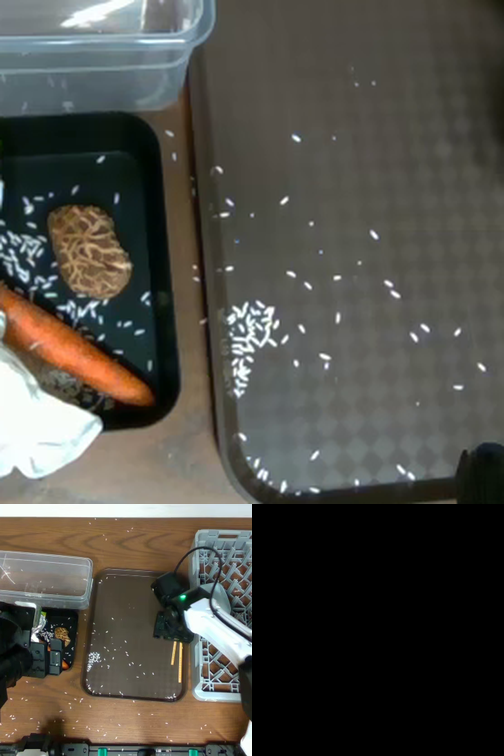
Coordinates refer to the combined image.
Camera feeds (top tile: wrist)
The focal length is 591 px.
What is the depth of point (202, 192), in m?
0.387
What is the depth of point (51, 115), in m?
0.385
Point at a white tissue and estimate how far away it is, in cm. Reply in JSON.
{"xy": [6, 398], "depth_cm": 29.1}
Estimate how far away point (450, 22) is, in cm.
43.0
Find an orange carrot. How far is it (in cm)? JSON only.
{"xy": [66, 350], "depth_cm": 34.0}
